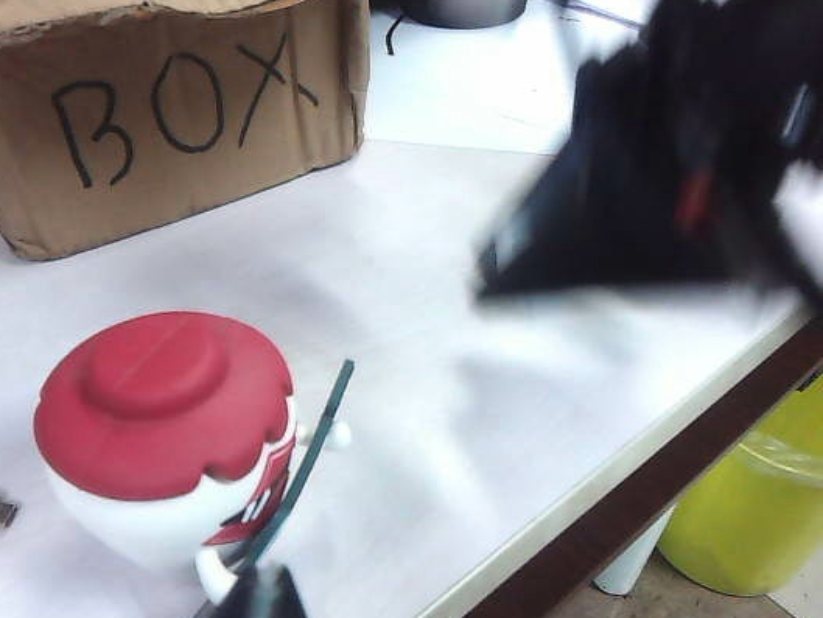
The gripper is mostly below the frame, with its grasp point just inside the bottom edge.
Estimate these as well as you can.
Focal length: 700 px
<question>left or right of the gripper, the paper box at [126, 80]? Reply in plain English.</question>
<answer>The side of the gripper that the paper box at [126, 80] is on is the left.</answer>
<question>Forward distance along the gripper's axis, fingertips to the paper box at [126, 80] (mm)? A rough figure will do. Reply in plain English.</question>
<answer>Ignoring sideways offset, the paper box at [126, 80] is ahead of the fingertips along the gripper's pointing direction by 245 millimeters.</answer>
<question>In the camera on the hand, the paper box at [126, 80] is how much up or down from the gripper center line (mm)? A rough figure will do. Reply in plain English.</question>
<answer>The gripper's vertical error to the paper box at [126, 80], expressed in its own frame, is 18 millimeters up.</answer>
